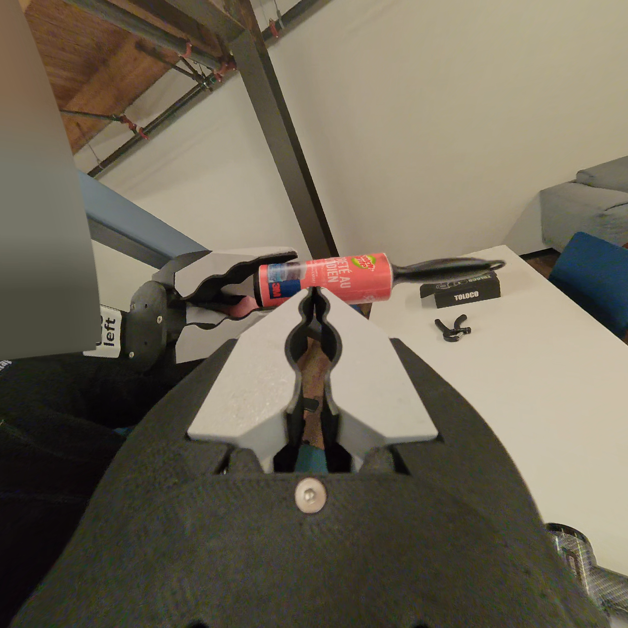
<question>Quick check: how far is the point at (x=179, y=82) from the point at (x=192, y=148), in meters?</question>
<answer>0.614 m</answer>
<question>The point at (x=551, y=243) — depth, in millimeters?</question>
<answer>2388 mm</answer>
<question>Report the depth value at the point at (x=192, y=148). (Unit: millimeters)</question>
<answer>3199 mm</answer>
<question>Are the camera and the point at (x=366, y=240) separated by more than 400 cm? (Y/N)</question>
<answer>N</answer>
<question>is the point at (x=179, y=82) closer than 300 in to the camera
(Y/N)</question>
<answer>Y</answer>
